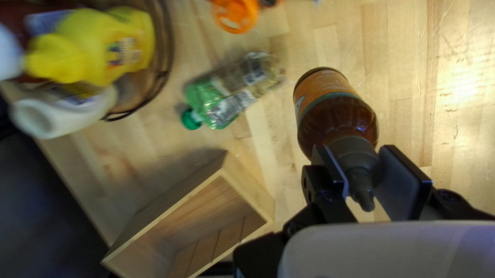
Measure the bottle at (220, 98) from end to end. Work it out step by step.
True size: about 15.7 cm
Edge pixels: (182, 120), (280, 65)
Size in the image = sqrt((280 - 182)^2 + (120 - 65)^2) = 112 px
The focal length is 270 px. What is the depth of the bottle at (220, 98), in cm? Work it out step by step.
Distance from the camera = focal length * true size / size in the image = 270 * 15.7 / 112 = 37.8 cm
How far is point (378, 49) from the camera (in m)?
0.33
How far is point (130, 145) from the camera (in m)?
0.46
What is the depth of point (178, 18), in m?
0.35
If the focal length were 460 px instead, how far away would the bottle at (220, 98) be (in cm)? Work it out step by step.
Distance from the camera = focal length * true size / size in the image = 460 * 15.7 / 112 = 64.5 cm
